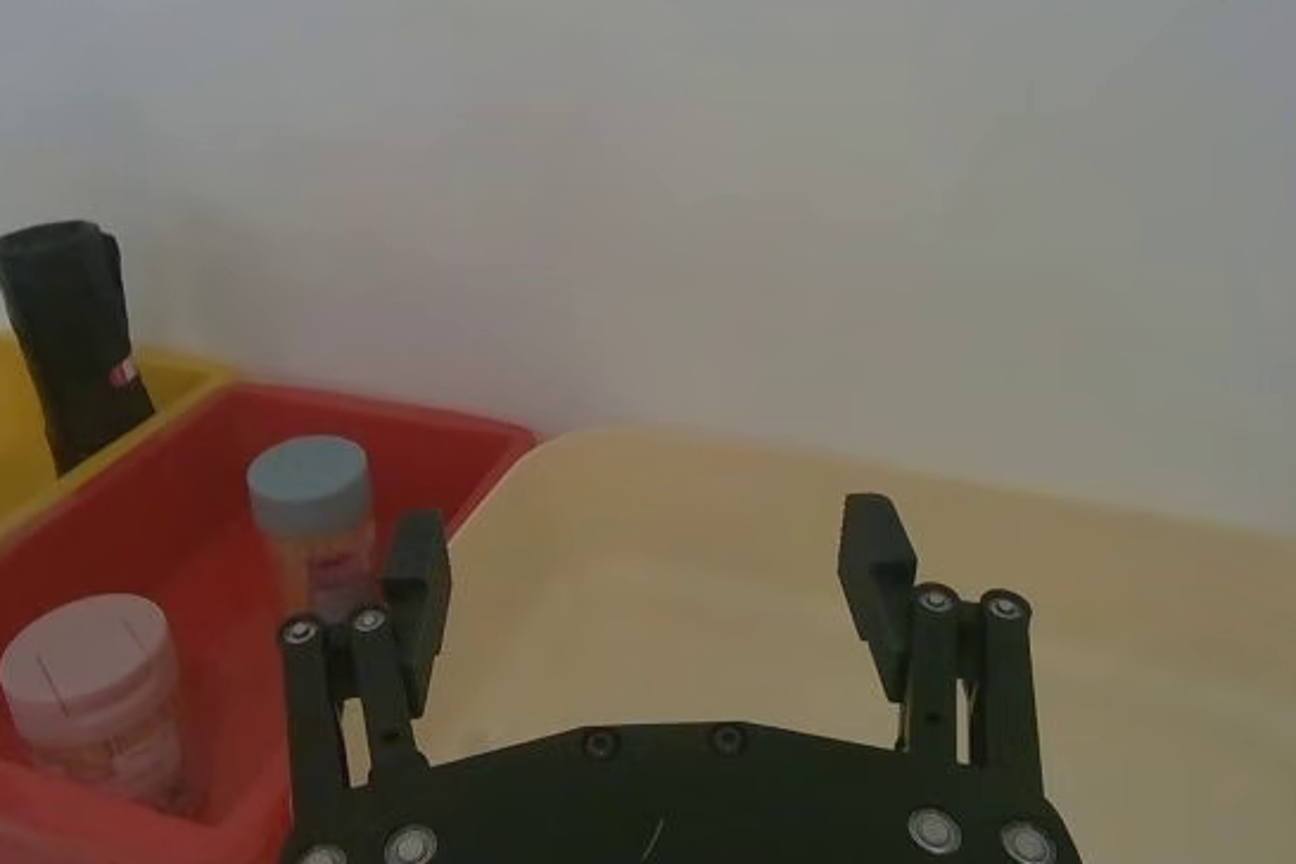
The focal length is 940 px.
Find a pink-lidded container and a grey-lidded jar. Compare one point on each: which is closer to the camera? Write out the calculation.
Pink-lidded container: at (89, 675), depth ≈ 29.0 cm
Grey-lidded jar: at (309, 485), depth ≈ 38.4 cm
Compare the depths: 29.0 < 38.4
Closer to the camera: pink-lidded container
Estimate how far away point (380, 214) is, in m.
0.453
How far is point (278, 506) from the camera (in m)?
0.378
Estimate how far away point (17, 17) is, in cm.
47.4
